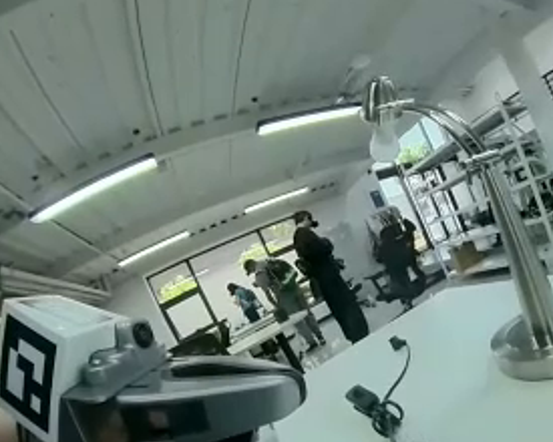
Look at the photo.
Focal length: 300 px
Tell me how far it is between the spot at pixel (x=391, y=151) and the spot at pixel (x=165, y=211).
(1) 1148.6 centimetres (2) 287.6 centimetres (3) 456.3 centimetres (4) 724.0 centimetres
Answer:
(3)
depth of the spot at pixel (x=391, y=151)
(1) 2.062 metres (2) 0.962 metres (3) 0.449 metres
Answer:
(3)
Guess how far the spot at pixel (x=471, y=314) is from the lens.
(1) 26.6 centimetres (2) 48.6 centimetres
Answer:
(2)
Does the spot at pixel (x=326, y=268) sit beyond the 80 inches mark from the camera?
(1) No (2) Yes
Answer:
(2)
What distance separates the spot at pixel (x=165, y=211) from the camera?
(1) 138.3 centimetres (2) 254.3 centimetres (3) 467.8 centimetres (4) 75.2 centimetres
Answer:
(3)
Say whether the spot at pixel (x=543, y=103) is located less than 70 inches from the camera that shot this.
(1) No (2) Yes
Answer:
(1)
